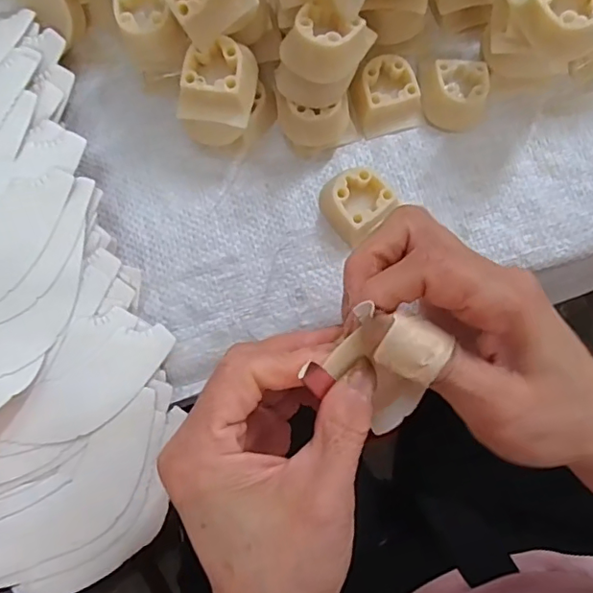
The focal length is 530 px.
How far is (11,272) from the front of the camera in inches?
10.56

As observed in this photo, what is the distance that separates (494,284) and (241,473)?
10.8 cm

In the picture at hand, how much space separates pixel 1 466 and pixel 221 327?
5.03 inches

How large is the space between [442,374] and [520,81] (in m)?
0.217

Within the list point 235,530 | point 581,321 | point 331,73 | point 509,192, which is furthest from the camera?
point 581,321

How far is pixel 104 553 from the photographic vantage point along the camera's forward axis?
0.903 feet

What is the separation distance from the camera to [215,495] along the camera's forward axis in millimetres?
176

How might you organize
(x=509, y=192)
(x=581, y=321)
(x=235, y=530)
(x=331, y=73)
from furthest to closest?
(x=581, y=321) → (x=509, y=192) → (x=331, y=73) → (x=235, y=530)

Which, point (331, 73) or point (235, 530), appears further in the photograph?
point (331, 73)

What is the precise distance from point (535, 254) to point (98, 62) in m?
0.281

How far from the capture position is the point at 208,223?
0.299 meters

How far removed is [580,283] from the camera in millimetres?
342

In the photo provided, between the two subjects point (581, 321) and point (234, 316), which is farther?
point (581, 321)

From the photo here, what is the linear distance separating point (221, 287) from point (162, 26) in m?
0.140

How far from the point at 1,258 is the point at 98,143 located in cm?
8.9

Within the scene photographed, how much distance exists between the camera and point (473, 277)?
18.2cm

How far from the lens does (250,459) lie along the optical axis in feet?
0.605

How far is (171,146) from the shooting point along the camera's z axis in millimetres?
310

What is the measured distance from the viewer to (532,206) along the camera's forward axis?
303 millimetres

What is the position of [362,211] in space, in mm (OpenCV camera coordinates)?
(35, -46, 287)

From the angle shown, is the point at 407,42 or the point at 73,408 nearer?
the point at 73,408

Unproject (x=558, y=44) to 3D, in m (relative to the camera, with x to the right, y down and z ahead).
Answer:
(0.126, -0.121, 0.257)

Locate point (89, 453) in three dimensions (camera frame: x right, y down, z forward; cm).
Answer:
(-10.4, 7.9, 26.9)
